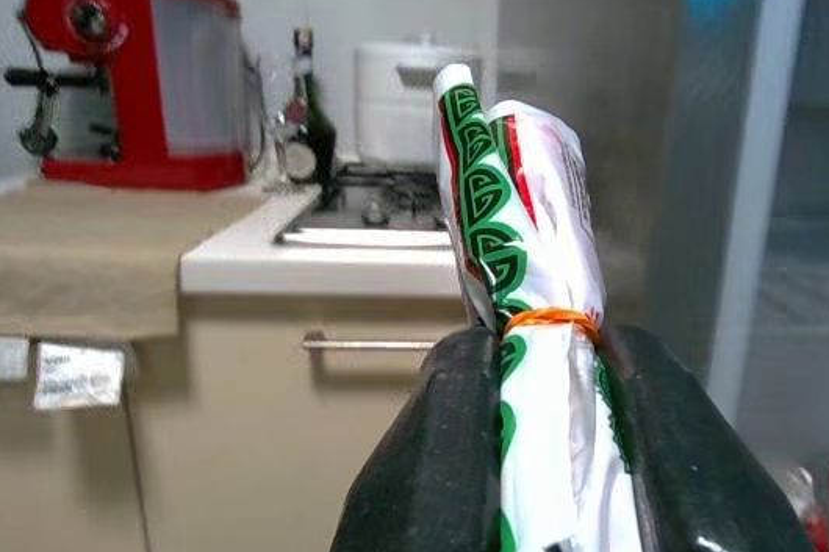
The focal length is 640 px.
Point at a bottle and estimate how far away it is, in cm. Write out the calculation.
Position in the image: (315, 135)
Edges: (306, 27), (311, 181)
Apparent size = √((311 - 306)² + (181 - 27)²) = 154 px
Actual size ≈ 23.2 cm
Depth = focal length · actual size / apparent size = 640 · 23.2 / 154 = 96.4 cm
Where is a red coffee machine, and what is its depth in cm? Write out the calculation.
Position in the image: (147, 43)
Edges: (7, 71), (241, 80)
Apparent size = √((241 - 7)² + (80 - 71)²) = 234 px
Actual size ≈ 31.2 cm
Depth = focal length · actual size / apparent size = 640 · 31.2 / 234 = 85.3 cm
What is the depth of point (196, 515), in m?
0.69
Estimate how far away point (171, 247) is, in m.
0.62
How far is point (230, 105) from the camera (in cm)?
92.2
